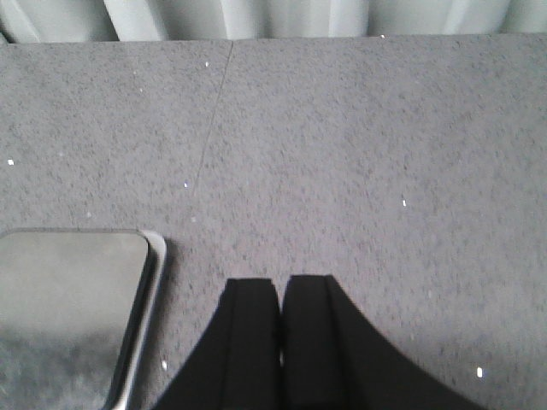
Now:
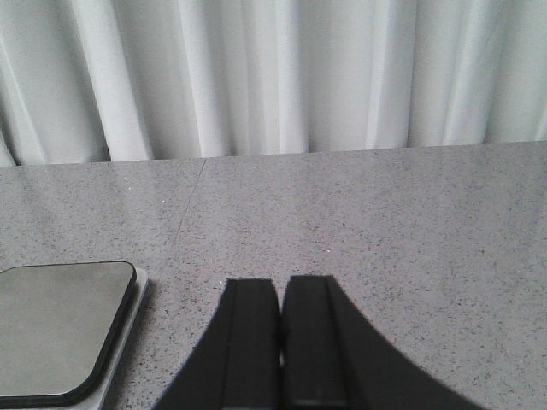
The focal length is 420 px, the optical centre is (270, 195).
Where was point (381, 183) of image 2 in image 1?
[460, 98]
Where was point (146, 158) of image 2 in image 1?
[159, 38]
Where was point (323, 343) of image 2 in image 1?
on the gripper
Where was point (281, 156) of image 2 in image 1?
[330, 42]
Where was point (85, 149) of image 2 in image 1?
[83, 23]
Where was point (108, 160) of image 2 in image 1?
[113, 38]
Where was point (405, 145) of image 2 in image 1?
[499, 29]
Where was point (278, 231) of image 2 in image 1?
[321, 174]
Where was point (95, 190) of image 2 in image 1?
[101, 91]
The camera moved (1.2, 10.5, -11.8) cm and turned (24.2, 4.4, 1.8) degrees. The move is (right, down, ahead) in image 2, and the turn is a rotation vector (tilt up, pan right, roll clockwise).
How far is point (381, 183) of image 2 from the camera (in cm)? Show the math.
Match in image 1: (460, 98)
Lens distortion: small
With the camera's turn undone = (460, 98) rotated by (-24.2, -4.4, -1.8) degrees = (420, 273)
Disparity in y = 273 − 183 = 90 px
Pixels from centre = 273 − 195 = 78 px
Depth = (focal length × move down − pixels from centre × move ahead) ÷ disparity = (420 × 10.5 − 78 × (-11.8)) ÷ 90 = (4410 − (-920.4)) ÷ 90 = 5330.4 ÷ 90 = 59.2 cm
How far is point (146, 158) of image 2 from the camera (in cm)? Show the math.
Match in image 1: (159, 38)
Lens distortion: small
With the camera's turn undone = (159, 38) rotated by (-24.2, -4.4, -1.8) degrees = (129, 225)
Disparity in y = 225 − 158 = 67 px
Pixels from centre = 225 − 195 = 30 px
Depth = (focal length × move down − pixels from centre × move ahead) ÷ disparity = (420 × 10.5 − 30 × (-11.8)) ÷ 67 = (4410 − (-354)) ÷ 67 = 4764 ÷ 67 = 71.1 cm
